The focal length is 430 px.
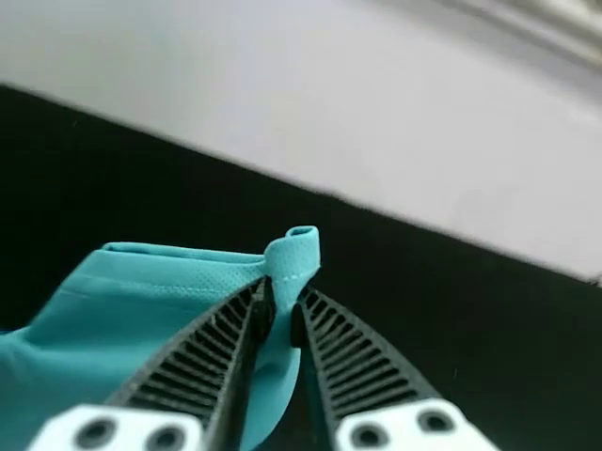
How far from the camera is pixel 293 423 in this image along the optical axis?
0.35m

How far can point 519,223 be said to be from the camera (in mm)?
581

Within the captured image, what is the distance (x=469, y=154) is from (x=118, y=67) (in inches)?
16.83

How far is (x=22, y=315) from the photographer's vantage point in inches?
13.51

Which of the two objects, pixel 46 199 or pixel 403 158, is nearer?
pixel 46 199

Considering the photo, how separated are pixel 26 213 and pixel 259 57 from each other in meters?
0.28

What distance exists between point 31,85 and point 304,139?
31.1 centimetres

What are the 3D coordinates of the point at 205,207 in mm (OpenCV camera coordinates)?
(-93, -12, 443)

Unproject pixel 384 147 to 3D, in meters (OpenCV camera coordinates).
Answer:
(0.111, -0.089, 0.534)

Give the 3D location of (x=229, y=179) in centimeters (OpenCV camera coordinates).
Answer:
(-7.3, -4.3, 47.1)

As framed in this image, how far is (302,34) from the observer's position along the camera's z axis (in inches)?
17.63

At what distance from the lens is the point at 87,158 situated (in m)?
0.43

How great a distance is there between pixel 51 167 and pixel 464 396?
455 mm

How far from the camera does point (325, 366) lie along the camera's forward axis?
0.313 feet

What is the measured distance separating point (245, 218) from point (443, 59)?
27.3 centimetres

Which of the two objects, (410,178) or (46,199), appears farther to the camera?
(410,178)

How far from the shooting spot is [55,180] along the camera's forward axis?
16.21 inches

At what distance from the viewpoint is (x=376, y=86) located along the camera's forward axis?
0.49 metres

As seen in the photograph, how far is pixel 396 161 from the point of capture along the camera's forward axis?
0.54 metres

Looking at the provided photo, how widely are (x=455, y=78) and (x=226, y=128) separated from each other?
0.27m
